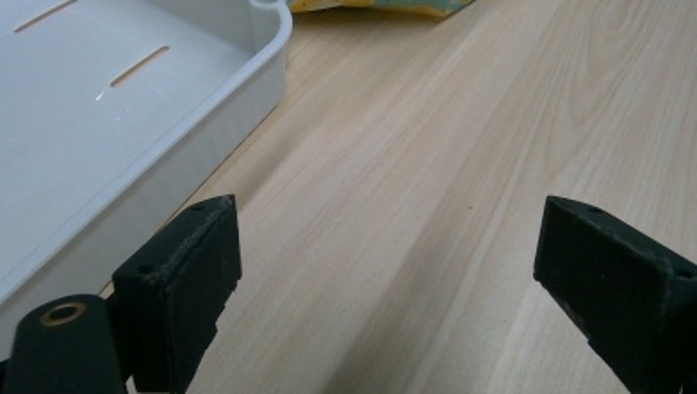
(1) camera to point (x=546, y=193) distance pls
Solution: 17 centimeters, roughly.
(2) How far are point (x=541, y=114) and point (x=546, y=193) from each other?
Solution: Somewhere around 5 centimeters.
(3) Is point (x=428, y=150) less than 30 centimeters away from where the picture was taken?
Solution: Yes
